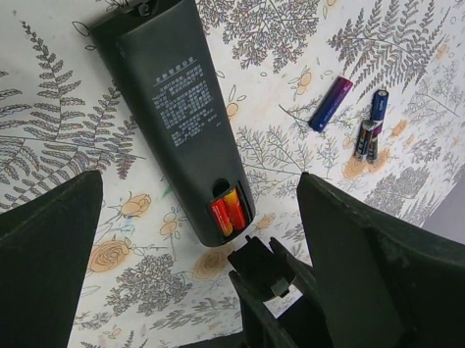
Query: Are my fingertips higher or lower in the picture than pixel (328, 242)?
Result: higher
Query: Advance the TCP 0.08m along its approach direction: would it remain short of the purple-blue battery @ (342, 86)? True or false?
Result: true
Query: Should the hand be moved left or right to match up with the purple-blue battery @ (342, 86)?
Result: right
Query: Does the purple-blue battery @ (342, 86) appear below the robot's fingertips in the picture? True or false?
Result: false
